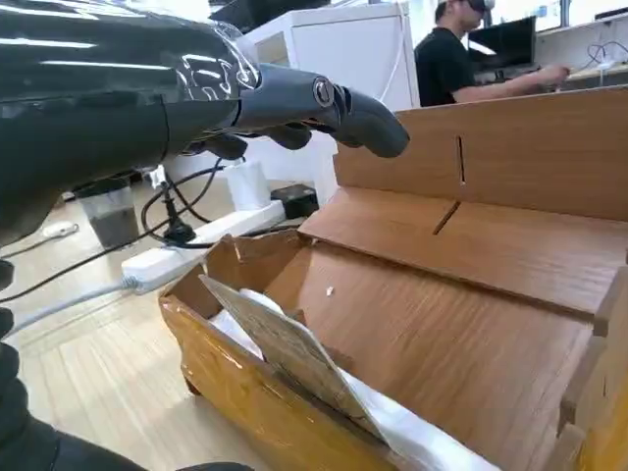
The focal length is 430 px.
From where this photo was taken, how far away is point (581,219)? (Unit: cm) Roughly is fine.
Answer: The distance from the camera to point (581,219) is 20 cm.
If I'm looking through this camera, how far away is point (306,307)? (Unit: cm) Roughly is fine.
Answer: The range from the camera to point (306,307) is 24 cm.
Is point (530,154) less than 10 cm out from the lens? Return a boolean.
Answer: False
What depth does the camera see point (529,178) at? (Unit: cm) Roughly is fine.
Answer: From the viewpoint of this photo, point (529,178) is 21 cm away.
